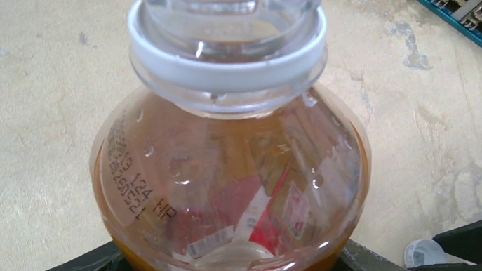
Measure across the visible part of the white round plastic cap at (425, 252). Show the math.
Physical span ≈ 3.2 cm
Edges: (404, 255), (443, 250)
Span in the image = √((443 − 404)² + (255 − 250)²) = 39 px
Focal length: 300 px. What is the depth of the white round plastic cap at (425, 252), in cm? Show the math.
Depth = focal length × physical span ÷ span in the image = 300 × 3.2 ÷ 39 = 24.6 cm
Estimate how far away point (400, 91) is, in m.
0.28
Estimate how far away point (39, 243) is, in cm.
18.3
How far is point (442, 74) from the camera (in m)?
0.30
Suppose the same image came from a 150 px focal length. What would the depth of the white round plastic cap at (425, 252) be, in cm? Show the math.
Depth = focal length × physical span ÷ span in the image = 150 × 3.2 ÷ 39 = 12.3 cm
